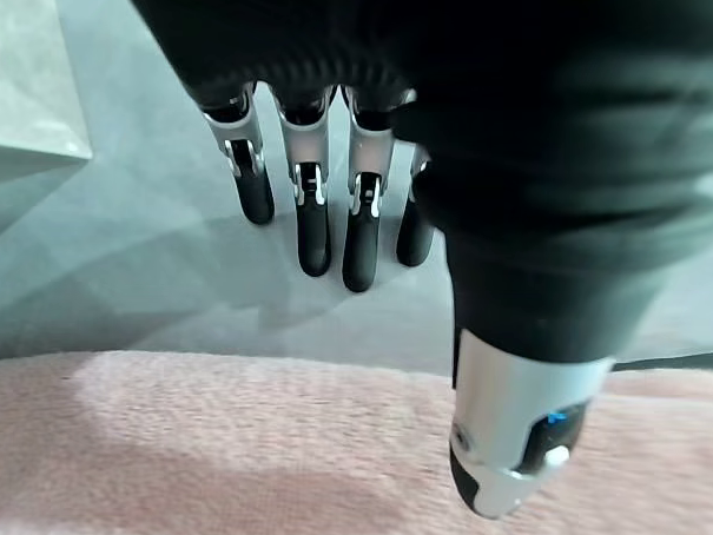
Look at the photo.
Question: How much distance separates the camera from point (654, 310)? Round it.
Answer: 0.15 metres.

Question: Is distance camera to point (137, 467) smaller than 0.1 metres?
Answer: No.

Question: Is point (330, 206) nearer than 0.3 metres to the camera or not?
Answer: Yes.

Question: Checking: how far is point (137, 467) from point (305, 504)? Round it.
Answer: 0.07 metres.

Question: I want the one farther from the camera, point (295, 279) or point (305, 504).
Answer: Point (295, 279).

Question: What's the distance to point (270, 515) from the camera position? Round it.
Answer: 0.12 metres.

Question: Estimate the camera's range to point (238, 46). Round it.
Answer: 0.07 metres.

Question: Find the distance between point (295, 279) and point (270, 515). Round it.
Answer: 0.09 metres.

